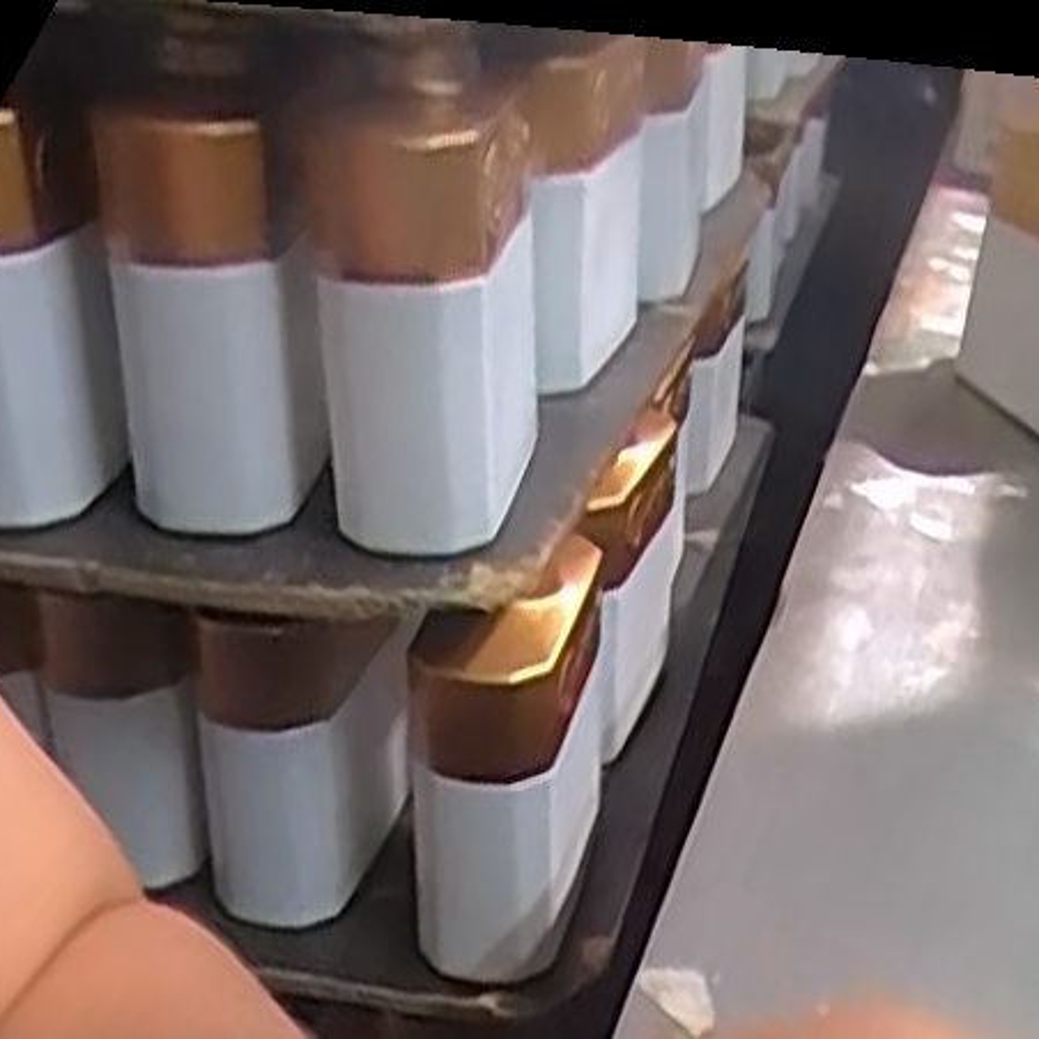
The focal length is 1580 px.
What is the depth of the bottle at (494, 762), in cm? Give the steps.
Endpoints: (579, 535), (455, 979)
Actual size ≈ 17.4 cm
Size in pixels = √((579 − 455)² + (979 − 535)²) = 461 px
Depth = focal length × actual size ÷ size in pixels = 1580 × 17.4 ÷ 461 = 59.6 cm
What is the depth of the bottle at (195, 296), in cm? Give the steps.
Endpoints: (192, 120), (240, 536)
Actual size ≈ 13.4 cm
Size in pixels = √((240 − 192)² + (536 − 120)²) = 419 px
Depth = focal length × actual size ÷ size in pixels = 1580 × 13.4 ÷ 419 = 50.5 cm
